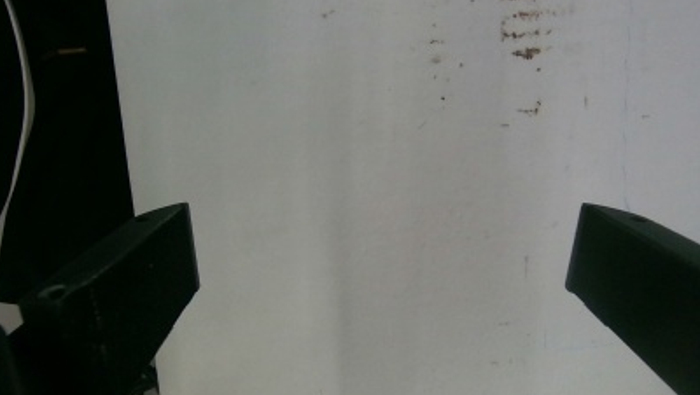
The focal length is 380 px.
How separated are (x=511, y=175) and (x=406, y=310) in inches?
4.16

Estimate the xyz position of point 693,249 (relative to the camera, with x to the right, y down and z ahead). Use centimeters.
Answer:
(6.4, 1.0, 7.1)

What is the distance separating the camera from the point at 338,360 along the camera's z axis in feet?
0.799

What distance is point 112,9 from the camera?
20.8 cm

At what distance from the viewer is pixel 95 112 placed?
0.285 m

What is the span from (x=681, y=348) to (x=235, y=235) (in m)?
0.205

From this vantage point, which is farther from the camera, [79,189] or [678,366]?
[79,189]

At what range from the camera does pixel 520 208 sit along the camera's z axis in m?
0.235

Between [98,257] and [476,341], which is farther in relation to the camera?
[476,341]

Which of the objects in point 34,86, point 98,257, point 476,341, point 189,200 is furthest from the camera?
point 34,86

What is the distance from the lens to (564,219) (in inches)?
9.36

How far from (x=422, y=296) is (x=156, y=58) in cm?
21.2

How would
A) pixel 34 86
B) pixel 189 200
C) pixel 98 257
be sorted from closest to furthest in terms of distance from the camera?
pixel 98 257 → pixel 189 200 → pixel 34 86

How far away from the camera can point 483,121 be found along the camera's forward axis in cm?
22.7

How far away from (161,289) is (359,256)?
0.162 meters

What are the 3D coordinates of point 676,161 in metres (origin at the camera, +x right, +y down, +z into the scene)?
(0.203, -0.022, 0.236)

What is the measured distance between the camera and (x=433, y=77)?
222 millimetres

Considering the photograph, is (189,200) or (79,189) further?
(79,189)

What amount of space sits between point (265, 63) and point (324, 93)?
0.038 meters

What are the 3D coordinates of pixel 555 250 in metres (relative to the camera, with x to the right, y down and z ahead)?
(0.130, 0.034, 0.240)

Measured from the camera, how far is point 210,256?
230mm

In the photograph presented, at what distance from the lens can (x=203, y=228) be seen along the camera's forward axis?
0.227 metres

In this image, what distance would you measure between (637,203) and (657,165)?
2.6cm
